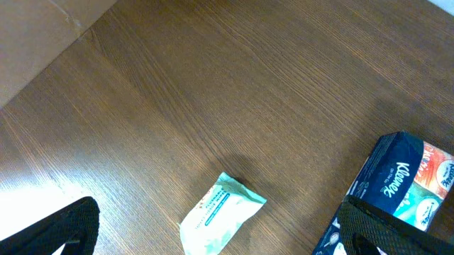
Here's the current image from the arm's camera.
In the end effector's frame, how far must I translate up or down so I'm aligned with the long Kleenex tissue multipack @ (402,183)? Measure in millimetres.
97 millimetres down.

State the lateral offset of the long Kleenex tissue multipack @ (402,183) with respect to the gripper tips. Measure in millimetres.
199 millimetres to the right.

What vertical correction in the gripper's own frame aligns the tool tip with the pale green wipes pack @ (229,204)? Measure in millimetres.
141 millimetres down.

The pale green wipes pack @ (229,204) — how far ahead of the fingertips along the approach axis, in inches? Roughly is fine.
6 inches.

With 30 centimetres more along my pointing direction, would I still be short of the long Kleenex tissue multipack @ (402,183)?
No.

